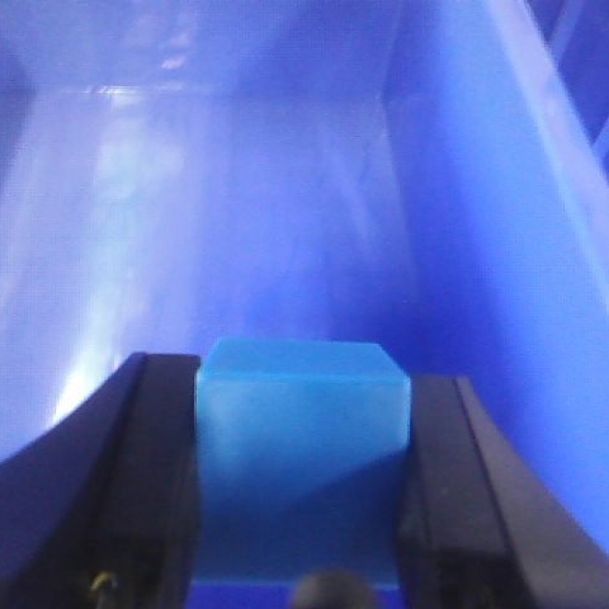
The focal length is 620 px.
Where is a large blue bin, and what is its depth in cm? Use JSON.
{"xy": [459, 184], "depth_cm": 33.3}
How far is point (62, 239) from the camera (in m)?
0.408
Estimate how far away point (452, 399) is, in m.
0.100
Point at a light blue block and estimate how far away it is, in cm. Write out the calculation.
Location: (305, 419)
Edges: (199, 459), (403, 462)
Apparent size = √((403 - 199)² + (462 - 459)²) = 204 px
Actual size ≈ 3.1 cm
Distance = focal length × actual size / apparent size = 620 × 3.1 / 204 = 9.4 cm
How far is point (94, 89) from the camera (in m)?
0.493
